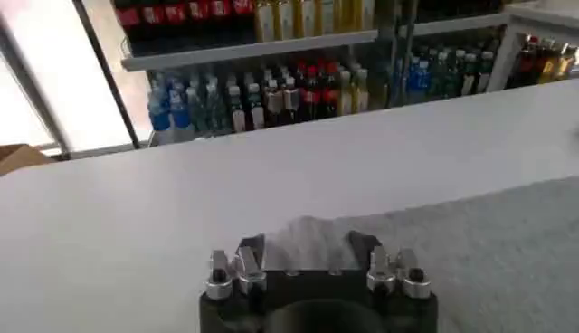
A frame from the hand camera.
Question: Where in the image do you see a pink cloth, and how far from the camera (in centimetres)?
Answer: I can't see the pink cloth here.

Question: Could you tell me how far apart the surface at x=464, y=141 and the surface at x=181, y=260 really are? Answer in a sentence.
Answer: The distance from the surface at x=464, y=141 to the surface at x=181, y=260 is 31.1 centimeters.

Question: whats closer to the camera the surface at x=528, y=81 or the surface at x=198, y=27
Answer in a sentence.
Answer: Comparing the surface at x=528, y=81 and the surface at x=198, y=27, the smaller distance from the camera belongs to the surface at x=198, y=27.

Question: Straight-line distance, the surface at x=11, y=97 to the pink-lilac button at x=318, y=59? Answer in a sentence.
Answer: This image doesn't seem to have a pink-lilac button in it.

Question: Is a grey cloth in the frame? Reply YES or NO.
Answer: YES.

